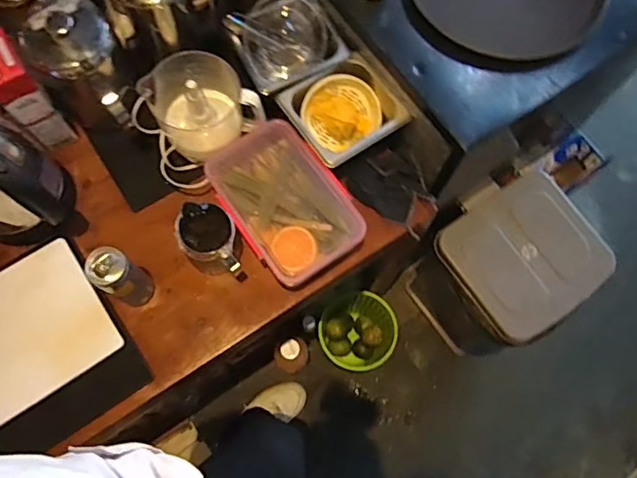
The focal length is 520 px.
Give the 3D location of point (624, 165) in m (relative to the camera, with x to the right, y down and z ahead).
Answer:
(1.018, -0.244, 1.712)

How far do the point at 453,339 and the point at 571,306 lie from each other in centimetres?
42.8

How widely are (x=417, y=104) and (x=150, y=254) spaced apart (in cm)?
50.9

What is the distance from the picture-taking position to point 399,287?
1515 millimetres

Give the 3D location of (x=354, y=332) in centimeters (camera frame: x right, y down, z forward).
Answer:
(10.5, 27.0, 148.5)

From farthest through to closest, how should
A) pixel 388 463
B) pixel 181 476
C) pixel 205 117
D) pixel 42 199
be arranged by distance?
pixel 388 463 → pixel 205 117 → pixel 42 199 → pixel 181 476

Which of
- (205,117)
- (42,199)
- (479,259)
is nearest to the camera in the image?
(42,199)

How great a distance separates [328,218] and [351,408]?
0.814 m

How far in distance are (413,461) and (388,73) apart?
41.26 inches

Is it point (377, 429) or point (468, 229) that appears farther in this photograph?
point (377, 429)

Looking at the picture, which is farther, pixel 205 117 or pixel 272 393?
pixel 272 393

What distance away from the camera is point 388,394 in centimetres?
146.1

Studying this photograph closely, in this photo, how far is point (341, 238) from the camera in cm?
82.0

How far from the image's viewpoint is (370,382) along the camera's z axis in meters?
1.466

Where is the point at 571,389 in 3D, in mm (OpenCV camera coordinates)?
(713, 424, 1445)

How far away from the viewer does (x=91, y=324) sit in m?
0.819

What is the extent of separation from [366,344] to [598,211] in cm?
91.6

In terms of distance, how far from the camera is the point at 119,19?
0.974 m

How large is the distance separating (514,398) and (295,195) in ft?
3.542

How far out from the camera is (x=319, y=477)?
4.738 feet

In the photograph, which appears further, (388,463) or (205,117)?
(388,463)

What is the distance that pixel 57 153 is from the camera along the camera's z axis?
912 mm

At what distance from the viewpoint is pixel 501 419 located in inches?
60.92
